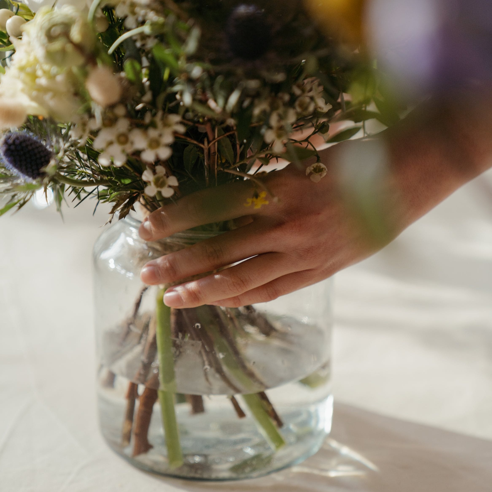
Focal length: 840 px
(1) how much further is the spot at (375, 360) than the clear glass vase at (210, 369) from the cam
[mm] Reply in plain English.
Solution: The spot at (375, 360) is more remote from the camera than the clear glass vase at (210, 369) by 171 mm.
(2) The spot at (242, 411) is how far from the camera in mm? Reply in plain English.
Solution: The depth at the spot at (242, 411) is 568 mm.
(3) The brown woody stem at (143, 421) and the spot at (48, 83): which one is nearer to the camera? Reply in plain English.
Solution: Of the spot at (48, 83) and the brown woody stem at (143, 421), the one nearer the lens is the spot at (48, 83).
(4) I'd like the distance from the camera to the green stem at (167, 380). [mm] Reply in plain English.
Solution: The distance between the camera and the green stem at (167, 380) comes out to 552 mm.
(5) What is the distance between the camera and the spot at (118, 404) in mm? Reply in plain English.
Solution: In this image, the depth of the spot at (118, 404) is roughly 591 mm.
